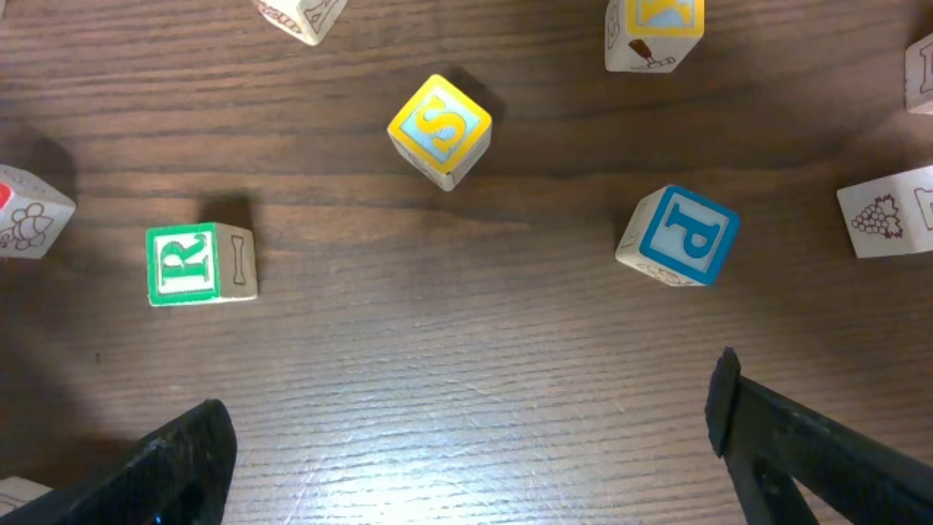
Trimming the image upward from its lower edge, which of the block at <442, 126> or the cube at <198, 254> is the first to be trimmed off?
the cube

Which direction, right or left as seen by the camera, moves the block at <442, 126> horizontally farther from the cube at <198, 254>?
right

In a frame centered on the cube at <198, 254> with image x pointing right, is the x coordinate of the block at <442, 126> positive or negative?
positive

